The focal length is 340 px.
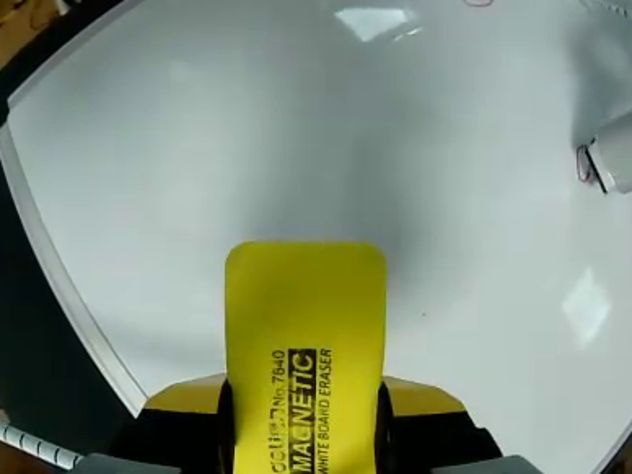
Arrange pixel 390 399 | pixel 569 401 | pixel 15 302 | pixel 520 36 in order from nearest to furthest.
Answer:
pixel 390 399, pixel 15 302, pixel 569 401, pixel 520 36

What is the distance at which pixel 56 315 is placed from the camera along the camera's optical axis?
170mm

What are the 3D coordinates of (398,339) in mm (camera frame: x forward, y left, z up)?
(185, -47, -58)

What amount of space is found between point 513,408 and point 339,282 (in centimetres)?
19.1

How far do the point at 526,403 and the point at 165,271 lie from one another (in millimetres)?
252

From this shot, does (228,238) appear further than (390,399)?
Yes

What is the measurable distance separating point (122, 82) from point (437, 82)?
209mm

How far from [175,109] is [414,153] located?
147 millimetres

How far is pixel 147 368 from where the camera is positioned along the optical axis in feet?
0.57

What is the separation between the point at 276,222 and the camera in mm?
185

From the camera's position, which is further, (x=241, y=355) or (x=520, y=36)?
(x=520, y=36)

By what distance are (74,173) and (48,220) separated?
3.6 centimetres

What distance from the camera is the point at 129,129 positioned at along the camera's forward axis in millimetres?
183

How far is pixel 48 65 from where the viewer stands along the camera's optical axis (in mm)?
182

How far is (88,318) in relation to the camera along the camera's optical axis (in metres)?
0.17

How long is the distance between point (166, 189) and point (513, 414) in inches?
10.58

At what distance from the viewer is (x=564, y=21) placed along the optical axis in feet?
0.72

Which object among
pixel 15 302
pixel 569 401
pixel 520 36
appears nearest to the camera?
pixel 15 302

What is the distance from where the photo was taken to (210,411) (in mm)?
77

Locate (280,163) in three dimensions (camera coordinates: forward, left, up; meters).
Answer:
(0.188, 0.019, 0.041)

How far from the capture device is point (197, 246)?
18.1cm

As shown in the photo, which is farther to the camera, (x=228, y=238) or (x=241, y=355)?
(x=228, y=238)

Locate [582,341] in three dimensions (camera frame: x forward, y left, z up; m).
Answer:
(0.194, -0.203, -0.079)
